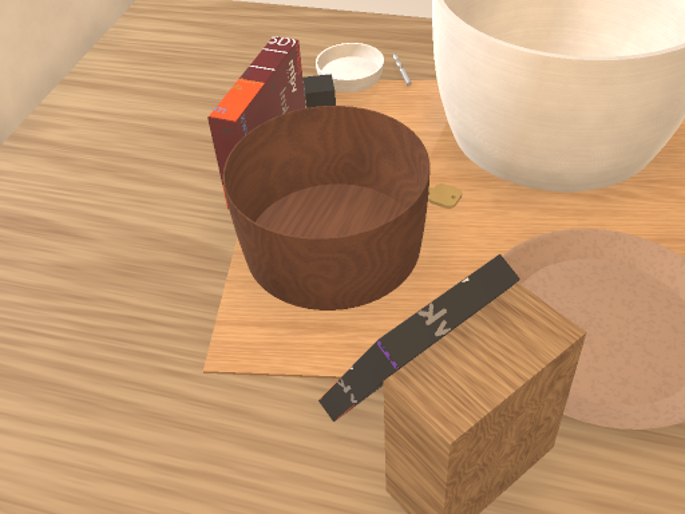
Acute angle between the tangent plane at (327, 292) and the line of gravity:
5°
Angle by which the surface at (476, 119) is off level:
81°
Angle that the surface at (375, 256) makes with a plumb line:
3°
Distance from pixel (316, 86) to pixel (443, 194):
17.5 cm
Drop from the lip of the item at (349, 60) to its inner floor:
1.4 cm
